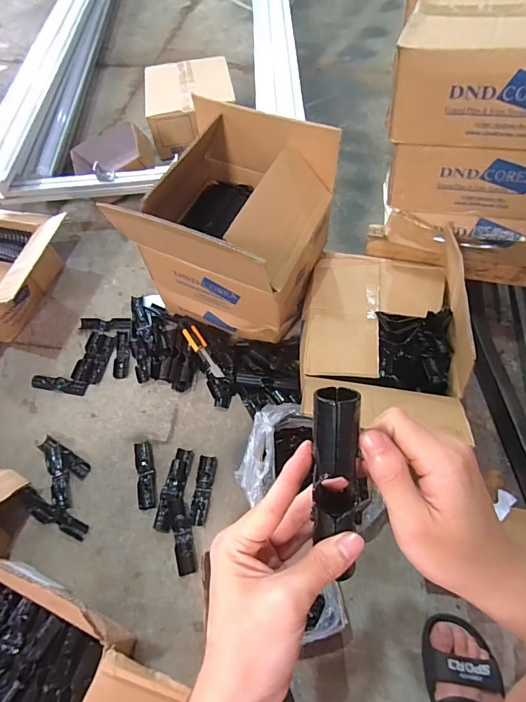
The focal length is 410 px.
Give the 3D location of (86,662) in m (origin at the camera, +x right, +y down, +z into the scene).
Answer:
(-0.240, 0.423, 0.563)

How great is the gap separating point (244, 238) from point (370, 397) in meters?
0.349

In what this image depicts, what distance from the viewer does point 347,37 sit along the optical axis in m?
1.646

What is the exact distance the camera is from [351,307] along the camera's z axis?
849mm

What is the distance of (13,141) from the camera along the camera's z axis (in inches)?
44.67

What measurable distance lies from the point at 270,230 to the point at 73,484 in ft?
2.074

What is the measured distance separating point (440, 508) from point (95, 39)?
2153 millimetres

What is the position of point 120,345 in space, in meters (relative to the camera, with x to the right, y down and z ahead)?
(-0.339, -0.014, 0.987)

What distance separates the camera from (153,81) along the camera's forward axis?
1.339 m

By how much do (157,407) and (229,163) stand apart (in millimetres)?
564

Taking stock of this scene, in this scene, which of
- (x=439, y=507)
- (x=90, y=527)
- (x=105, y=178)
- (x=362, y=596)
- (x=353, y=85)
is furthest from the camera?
(x=353, y=85)

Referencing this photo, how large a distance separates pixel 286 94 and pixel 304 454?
1163 millimetres

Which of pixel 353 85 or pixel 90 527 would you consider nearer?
pixel 90 527

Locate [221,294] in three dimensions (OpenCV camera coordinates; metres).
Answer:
(-0.083, -0.111, 0.820)

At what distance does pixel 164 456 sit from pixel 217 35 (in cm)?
178.2

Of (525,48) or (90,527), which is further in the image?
(90,527)

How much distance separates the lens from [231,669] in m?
0.237

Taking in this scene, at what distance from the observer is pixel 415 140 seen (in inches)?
26.12

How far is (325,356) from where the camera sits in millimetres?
790

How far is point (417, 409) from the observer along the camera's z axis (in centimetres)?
68.0

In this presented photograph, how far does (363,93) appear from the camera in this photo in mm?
1427

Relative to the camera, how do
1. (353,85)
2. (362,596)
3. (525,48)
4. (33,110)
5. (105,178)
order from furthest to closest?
(353,85) > (33,110) > (105,178) > (362,596) > (525,48)
